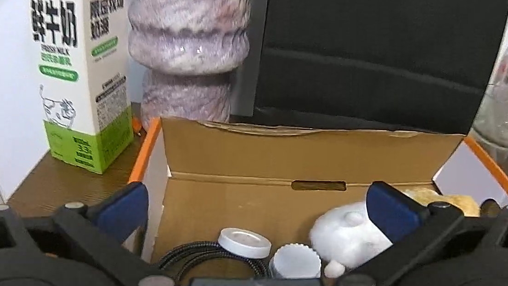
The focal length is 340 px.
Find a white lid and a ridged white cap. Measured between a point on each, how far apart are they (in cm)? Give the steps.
White lid: at (244, 242), depth ~ 24.3 cm
Ridged white cap: at (295, 258), depth ~ 23.7 cm
Offset across the image ~ 4.0 cm
Depth offset = 24.3 - 23.7 = 0.6 cm
Straight-line distance = sqrt(offset across the image**2 + depth offset**2) = sqrt(4.0**2 + 0.6**2) = 4.0 cm
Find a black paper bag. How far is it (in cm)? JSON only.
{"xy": [385, 4], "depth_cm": 30.8}
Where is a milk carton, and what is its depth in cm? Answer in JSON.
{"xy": [82, 54], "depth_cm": 25.9}
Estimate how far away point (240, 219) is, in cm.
29.5
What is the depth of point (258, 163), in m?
0.328
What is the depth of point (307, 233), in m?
0.288
